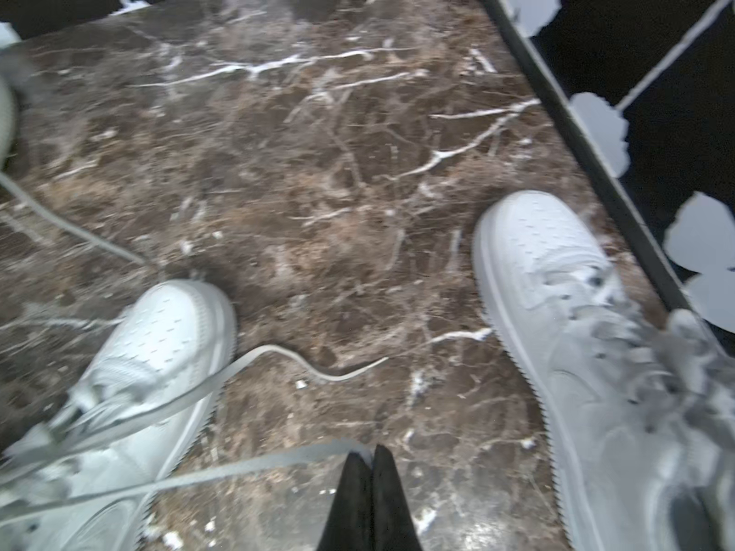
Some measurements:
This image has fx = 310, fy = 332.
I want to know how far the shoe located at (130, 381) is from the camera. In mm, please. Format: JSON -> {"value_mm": 204}
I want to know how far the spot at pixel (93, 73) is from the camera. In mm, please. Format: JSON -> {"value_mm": 364}
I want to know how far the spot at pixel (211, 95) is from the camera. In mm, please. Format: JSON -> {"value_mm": 351}
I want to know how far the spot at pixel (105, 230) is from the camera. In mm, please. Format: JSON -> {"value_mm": 304}
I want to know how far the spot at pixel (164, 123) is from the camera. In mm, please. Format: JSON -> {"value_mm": 340}
